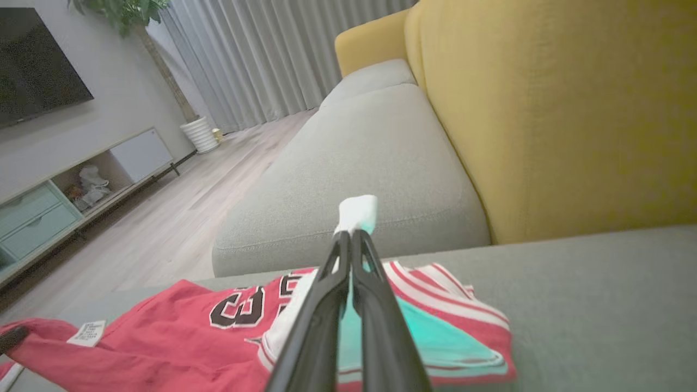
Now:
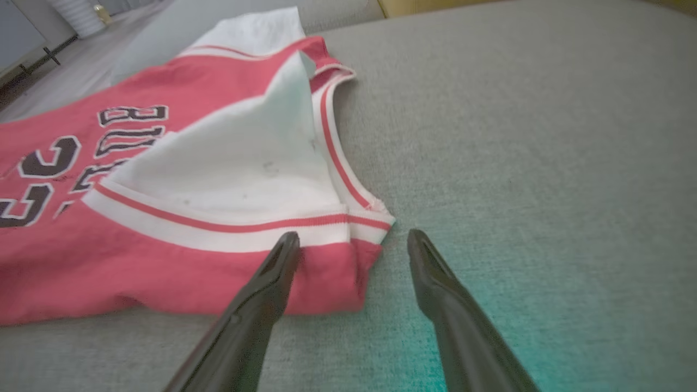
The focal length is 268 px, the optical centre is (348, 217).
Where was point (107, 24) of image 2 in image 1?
[219, 142]
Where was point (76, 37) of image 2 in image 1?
[195, 152]
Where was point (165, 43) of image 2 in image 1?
[265, 224]
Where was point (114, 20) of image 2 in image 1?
[225, 139]
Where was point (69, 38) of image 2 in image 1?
[190, 153]
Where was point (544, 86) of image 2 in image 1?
out of view
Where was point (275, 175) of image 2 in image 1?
out of view
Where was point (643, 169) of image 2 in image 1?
out of view
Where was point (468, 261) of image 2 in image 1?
out of view
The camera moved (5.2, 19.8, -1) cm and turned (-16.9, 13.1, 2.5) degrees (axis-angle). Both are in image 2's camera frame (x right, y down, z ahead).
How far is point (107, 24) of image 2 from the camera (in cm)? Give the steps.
Same point in image 1: (219, 142)
Lens distortion: too large to triangulate
Depth ≈ 260.0 cm
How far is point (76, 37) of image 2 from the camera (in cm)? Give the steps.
Same point in image 1: (195, 152)
Lens distortion: too large to triangulate
Depth ≈ 250.0 cm
